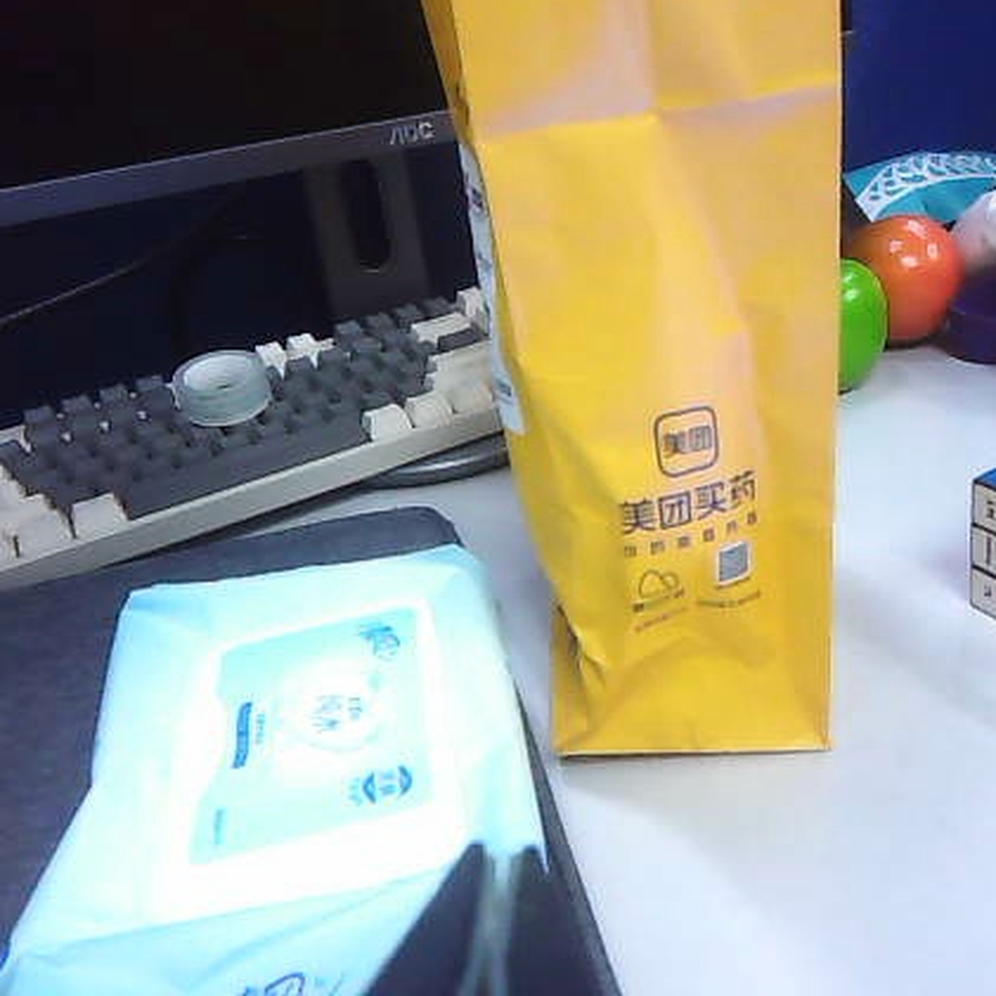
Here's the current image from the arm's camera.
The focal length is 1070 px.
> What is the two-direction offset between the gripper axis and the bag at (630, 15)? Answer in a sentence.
Go 1.3 cm right and 4.0 cm up.
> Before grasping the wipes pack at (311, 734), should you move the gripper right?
no
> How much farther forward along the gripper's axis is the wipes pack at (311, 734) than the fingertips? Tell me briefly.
14.7 cm along the approach axis.
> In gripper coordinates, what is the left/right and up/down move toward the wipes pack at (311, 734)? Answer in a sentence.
Move the gripper 7.1 cm left and 13.1 cm down.
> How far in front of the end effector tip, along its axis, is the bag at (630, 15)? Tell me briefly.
21.7 cm in the pointing direction.
